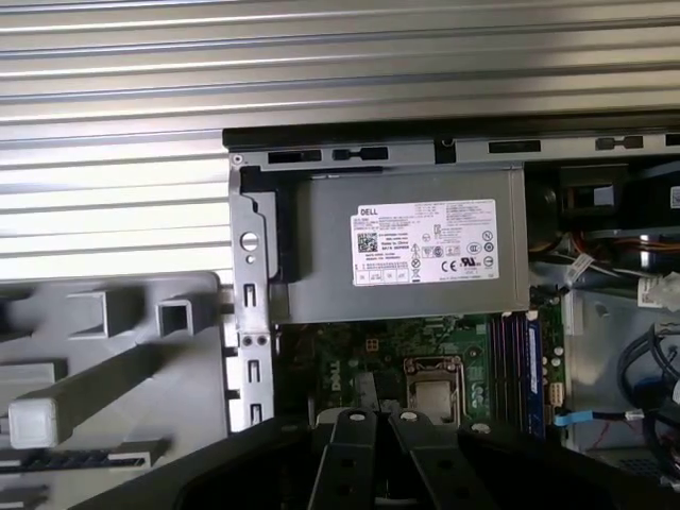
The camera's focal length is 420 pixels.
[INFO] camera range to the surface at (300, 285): 22.2 cm
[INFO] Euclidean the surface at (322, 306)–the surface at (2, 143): 36.1 cm
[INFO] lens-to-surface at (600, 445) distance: 38.8 cm
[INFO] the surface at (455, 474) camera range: 8.4 cm
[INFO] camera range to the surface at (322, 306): 22.3 cm
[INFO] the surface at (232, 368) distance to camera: 38.2 cm
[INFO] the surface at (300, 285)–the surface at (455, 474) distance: 14.9 cm
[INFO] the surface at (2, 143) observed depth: 37.9 cm
